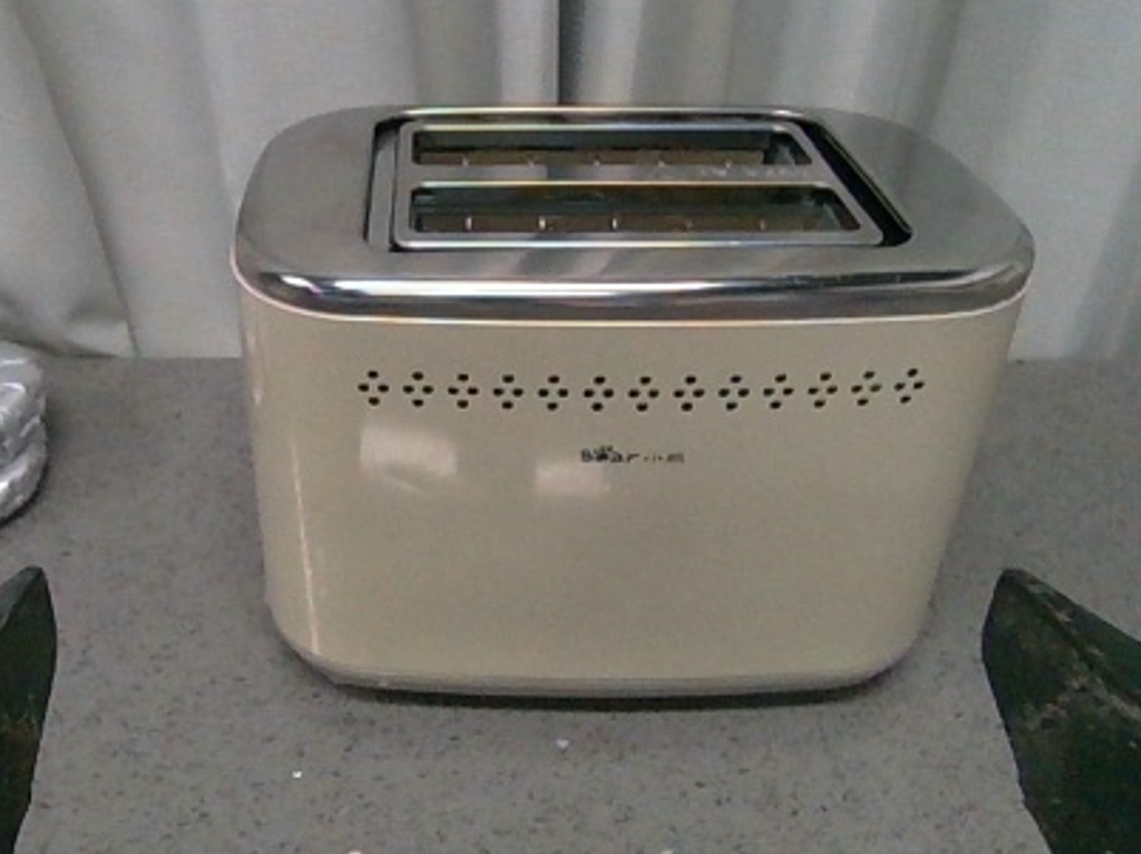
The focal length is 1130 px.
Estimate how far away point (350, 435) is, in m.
0.35
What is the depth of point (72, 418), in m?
0.59
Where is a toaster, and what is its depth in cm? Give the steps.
Position in the image: (620, 390)
Edges: (251, 401), (989, 401)
Size in pixels = 989 − 251 = 738 px
Real size ≈ 23.0 cm
Depth = focal length × real size ÷ size in pixels = 1130 × 23.0 ÷ 738 = 35.2 cm
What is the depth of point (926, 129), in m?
0.60
